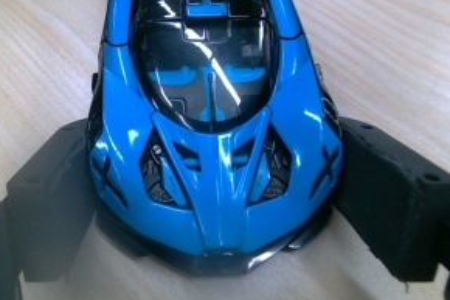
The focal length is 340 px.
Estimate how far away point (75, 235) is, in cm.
7.5
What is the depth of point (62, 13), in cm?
14.4
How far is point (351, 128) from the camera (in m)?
0.081
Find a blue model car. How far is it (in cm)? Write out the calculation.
Pixel: (213, 132)
Opposite edges: (92, 103), (331, 103)
Apparent size = 331 - 92 = 239 px
Real size ≈ 5.6 cm
Distance = focal length * real size / apparent size = 340 * 5.6 / 239 = 8.0 cm
